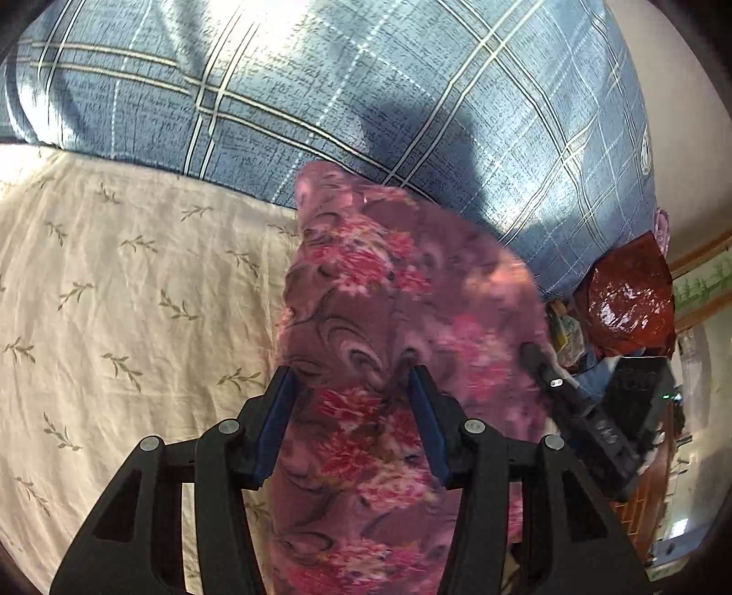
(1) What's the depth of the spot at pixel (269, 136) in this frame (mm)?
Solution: Roughly 227 mm from the viewpoint.
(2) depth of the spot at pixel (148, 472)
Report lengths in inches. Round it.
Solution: I'd estimate 2 in.
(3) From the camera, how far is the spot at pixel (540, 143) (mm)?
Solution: The depth is 268 mm.
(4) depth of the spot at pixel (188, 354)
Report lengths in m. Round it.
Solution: I'd say 0.16 m.
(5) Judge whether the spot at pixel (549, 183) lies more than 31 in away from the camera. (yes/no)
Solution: no
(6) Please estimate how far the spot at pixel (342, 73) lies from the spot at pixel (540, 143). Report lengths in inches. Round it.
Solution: Close to 11 in.
